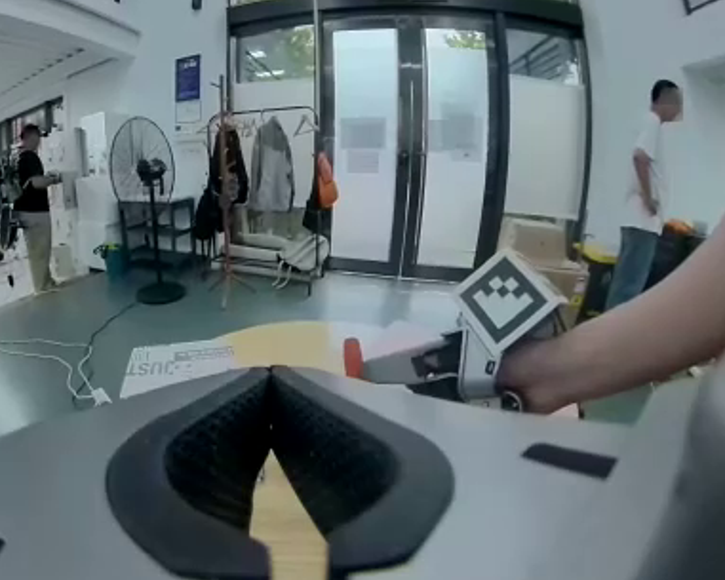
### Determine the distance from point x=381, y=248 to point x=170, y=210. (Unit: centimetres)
about 198 cm

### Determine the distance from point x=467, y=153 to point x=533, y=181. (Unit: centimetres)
about 73 cm

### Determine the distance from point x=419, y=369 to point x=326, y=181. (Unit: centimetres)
about 208 cm

